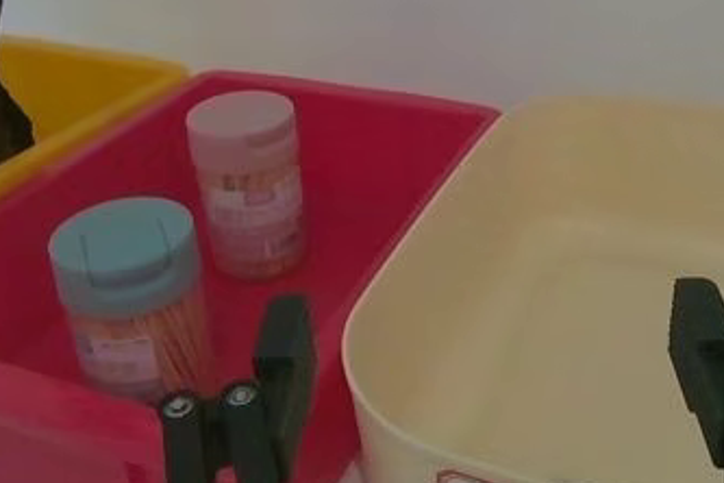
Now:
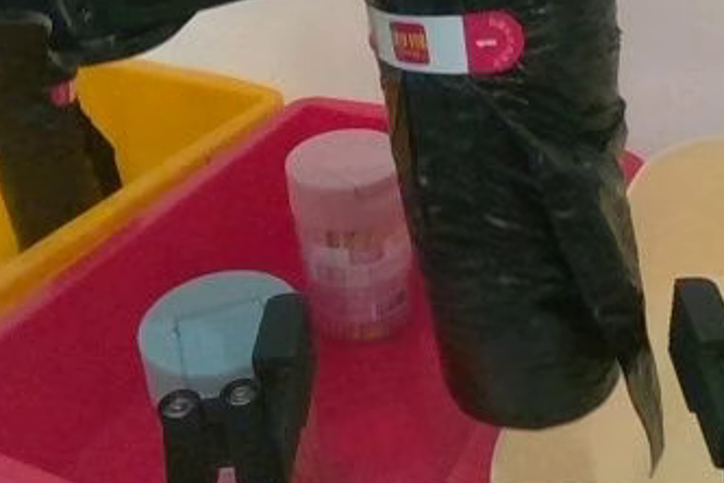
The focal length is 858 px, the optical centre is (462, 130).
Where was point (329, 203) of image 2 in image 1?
[225, 150]
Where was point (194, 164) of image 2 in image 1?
[103, 123]
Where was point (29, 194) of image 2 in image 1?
out of view
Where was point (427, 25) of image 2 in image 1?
moved
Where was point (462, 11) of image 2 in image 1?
moved
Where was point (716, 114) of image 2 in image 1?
[579, 83]
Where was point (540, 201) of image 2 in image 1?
moved
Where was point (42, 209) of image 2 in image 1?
out of view
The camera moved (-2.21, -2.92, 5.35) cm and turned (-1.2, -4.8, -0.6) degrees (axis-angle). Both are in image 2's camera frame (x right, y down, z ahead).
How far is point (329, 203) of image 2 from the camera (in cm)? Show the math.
In image 1: (225, 150)
Lens distortion: small
Corrected for the turn = (225, 150) rotated by (1.2, 4.8, 0.6) degrees = (301, 130)
Parallax in y = 130 - 203 = -73 px
Pixels from centre = 130 - 130 = 0 px
Depth = (focal length * move down - pixels from centre * move ahead) / parallax = (858 * (-2.92) - 0 * 5.35) / (-73) = (-2505.36 - 0) / (-73) = -2505.36 / (-73) = 34.3 cm
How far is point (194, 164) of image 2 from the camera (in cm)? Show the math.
In image 1: (103, 123)
Lens distortion: small
Corrected for the turn = (103, 123) rotated by (1.2, 4.8, 0.6) degrees = (185, 102)
Parallax in y = 102 - 164 = -62 px
Pixels from centre = 102 - 130 = -28 px
Depth = (focal length * move down - pixels from centre * move ahead) / parallax = (858 * (-2.92) - (-28) * 5.35) / (-62) = (-2505.36 - (-149.8)) / (-62) = -2355.56 / (-62) = 38.0 cm
